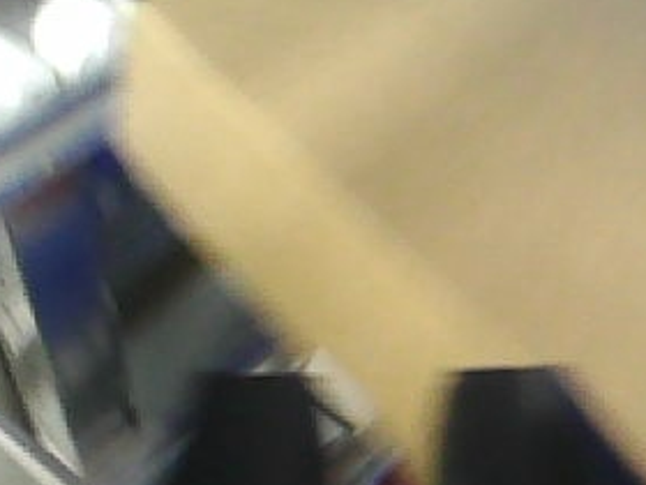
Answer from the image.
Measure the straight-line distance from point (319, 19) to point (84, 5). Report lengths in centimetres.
Approximately 10.9 centimetres.
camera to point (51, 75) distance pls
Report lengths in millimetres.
Approximately 392 millimetres.
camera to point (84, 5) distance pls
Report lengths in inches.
Approximately 16.0 inches.
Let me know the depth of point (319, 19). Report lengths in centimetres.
Approximately 34.0 centimetres.
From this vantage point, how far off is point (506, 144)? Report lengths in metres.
Approximately 0.296 metres.
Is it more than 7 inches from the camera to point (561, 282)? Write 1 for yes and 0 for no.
1
